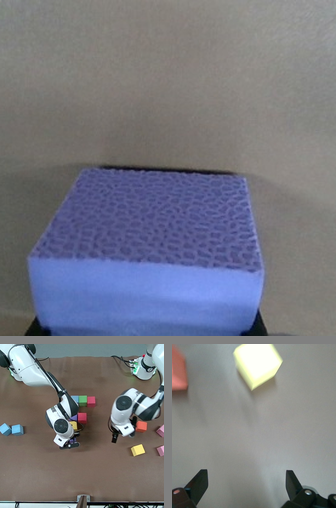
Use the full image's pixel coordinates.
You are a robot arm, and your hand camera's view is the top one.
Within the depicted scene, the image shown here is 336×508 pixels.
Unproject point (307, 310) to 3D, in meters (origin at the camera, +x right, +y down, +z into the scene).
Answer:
(0.057, 0.058, 0.194)

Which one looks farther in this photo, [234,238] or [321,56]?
[321,56]

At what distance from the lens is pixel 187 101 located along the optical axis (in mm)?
172

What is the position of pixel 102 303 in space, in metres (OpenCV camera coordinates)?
(-0.017, 0.034, 0.122)

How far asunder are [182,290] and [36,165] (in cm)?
9.1

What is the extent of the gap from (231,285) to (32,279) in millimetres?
50

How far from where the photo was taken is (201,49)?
0.545 feet

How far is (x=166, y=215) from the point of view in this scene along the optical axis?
0.467 ft

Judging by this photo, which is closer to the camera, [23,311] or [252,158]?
[252,158]

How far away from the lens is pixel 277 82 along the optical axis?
0.167m

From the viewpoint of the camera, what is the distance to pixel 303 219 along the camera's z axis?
0.599ft

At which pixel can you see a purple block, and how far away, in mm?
(146, 263), 117 mm

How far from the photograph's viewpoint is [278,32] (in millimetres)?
162

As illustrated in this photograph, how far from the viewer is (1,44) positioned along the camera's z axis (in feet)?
0.564

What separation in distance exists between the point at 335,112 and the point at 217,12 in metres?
0.056

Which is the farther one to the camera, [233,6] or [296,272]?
[296,272]

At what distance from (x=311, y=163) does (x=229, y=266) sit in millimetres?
74

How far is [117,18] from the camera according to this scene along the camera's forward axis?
0.543ft
